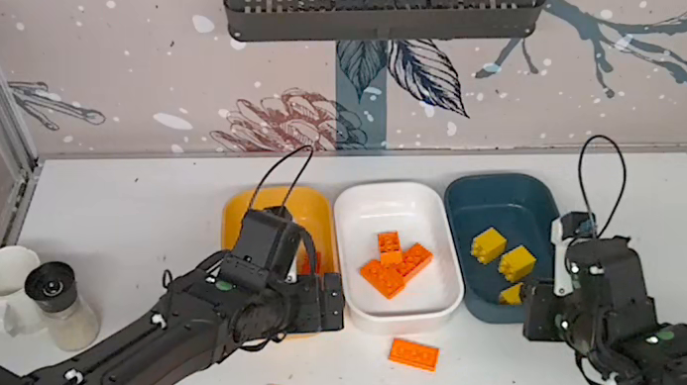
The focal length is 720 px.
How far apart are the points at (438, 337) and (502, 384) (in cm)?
10.5
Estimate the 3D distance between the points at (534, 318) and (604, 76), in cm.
55.1
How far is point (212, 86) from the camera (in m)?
1.18
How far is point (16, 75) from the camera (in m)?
1.15
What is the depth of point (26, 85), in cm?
116.7
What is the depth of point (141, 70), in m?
1.16
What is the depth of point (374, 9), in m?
1.07
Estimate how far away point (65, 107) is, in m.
1.20
